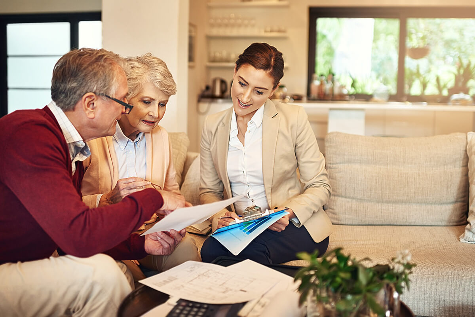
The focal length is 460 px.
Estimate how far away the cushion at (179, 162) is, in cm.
261.1
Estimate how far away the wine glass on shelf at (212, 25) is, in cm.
593.4
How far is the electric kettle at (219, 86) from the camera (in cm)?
581.2
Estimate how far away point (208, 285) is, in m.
1.267
